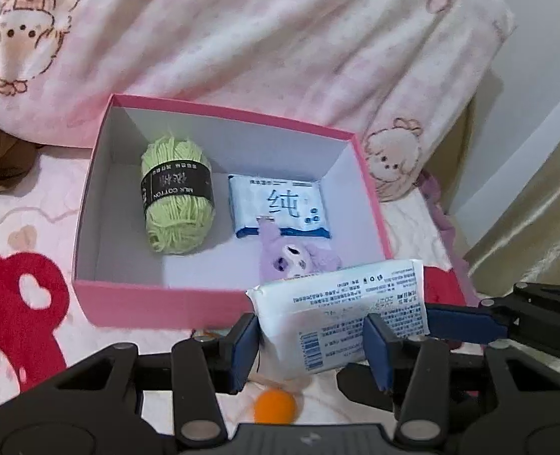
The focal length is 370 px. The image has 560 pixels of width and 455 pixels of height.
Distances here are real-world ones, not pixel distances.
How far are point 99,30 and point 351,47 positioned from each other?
267 mm

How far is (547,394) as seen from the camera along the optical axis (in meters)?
0.06

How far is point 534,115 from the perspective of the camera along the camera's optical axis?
0.74 m

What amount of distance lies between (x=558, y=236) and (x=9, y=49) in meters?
0.91

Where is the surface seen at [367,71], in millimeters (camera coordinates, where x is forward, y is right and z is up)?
(402, 98, 181)

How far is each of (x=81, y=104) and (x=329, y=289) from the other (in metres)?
0.32

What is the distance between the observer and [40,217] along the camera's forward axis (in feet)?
1.14

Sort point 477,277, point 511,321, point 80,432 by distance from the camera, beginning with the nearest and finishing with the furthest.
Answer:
point 80,432 < point 511,321 < point 477,277

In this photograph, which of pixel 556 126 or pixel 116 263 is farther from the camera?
pixel 556 126

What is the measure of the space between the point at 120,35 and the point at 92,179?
0.14 meters

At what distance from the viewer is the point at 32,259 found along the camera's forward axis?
0.32 m

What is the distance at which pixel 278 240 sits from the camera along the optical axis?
40.4cm

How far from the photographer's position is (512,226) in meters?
0.67

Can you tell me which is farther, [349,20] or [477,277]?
[477,277]

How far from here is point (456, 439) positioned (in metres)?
0.05

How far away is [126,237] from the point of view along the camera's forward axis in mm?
377

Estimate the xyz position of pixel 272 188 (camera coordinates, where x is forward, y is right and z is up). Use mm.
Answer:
(461, -9, 47)

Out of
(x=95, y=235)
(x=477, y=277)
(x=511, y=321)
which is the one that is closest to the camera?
(x=511, y=321)

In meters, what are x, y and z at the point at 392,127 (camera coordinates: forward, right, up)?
(0.460, 0.143, 0.130)

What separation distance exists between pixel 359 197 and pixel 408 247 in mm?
149

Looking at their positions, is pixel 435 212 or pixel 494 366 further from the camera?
pixel 435 212

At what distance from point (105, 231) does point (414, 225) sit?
42.2 centimetres

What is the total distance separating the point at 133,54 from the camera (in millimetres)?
323
